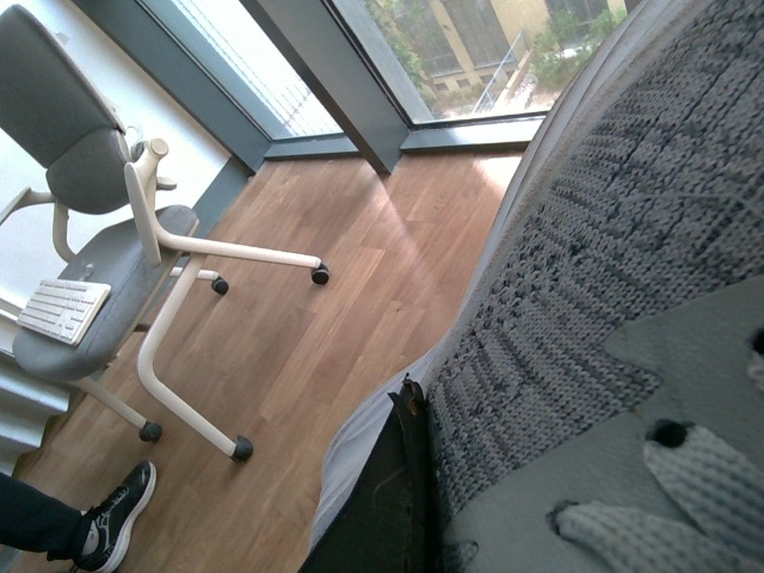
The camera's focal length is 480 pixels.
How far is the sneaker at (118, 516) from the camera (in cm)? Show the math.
Actual size ≈ 9.9 cm
Opposite edges: (95, 507), (133, 523)
Apparent size = √((133 - 95)² + (523 - 507)²) = 41 px
Depth = focal length × actual size / apparent size = 480 × 9.9 / 41 = 115.9 cm
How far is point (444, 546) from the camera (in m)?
0.070
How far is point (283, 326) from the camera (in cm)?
128.6
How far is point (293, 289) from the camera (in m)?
1.368
